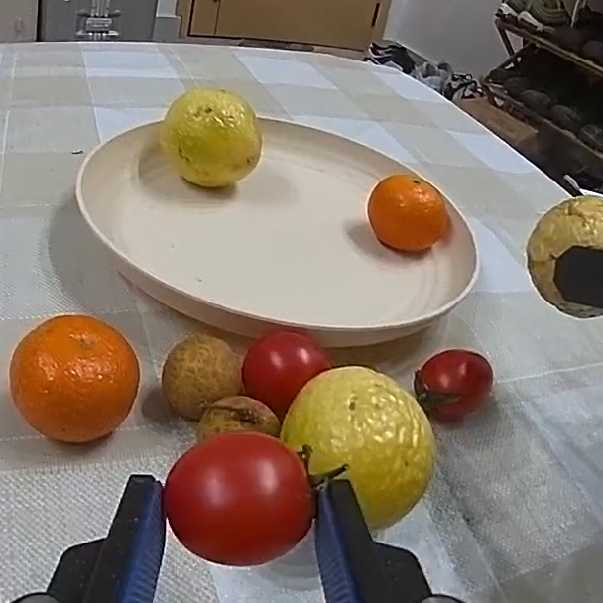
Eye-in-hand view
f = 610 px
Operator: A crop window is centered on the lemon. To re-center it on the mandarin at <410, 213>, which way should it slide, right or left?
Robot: right
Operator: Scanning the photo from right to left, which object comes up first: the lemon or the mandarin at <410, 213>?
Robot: the mandarin
